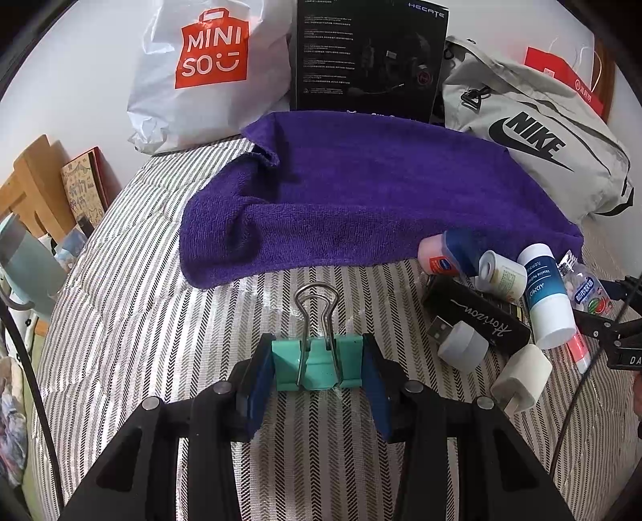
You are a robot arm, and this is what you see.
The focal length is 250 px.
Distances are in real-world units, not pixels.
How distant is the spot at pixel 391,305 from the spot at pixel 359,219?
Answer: About 5.3 cm, straight-line.
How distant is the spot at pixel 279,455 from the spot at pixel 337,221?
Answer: About 12.3 cm, straight-line.
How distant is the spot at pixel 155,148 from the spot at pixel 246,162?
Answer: About 21.6 cm, straight-line.
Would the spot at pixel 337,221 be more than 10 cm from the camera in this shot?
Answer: Yes
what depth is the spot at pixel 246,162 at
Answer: It's about 15.9 cm away.
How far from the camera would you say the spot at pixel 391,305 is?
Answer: The spot at pixel 391,305 sits about 13.9 cm away.
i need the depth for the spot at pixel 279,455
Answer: Around 9.0 cm.
